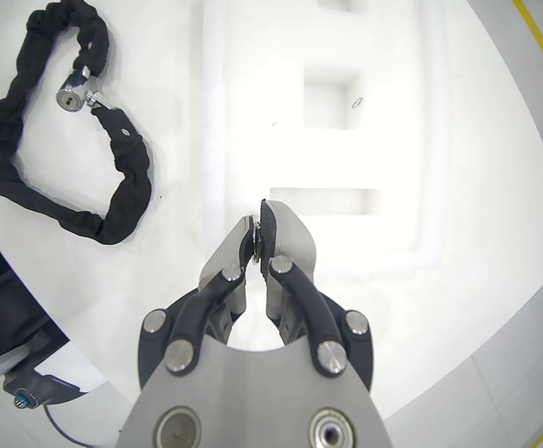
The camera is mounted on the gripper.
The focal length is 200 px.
Tell me how far into the scene the key located at (255, 245) sits, measured from the camera.
Options: 0.12 metres | 0.25 metres | 0.51 metres
0.12 metres
Estimate the camera's range to the white foam tray located at (399, 140).
Options: 0.18 metres | 0.08 metres | 0.12 metres | 0.29 metres
0.18 metres
What's the distance from my viewpoint to point (394, 343)?
Options: 0.08 metres | 0.23 metres | 0.13 metres
0.23 metres
Need depth of point (331, 161) from the camera.
Options: 0.19 metres | 0.11 metres | 0.33 metres
0.19 metres
Compute the depth of point (62, 385) in camera coordinates.
Options: 0.83 metres | 0.46 metres | 2.70 metres | 1.49 metres
0.46 metres
Along the viewing direction, how far away is point (134, 263)?
Options: 0.21 metres | 0.10 metres
0.21 metres
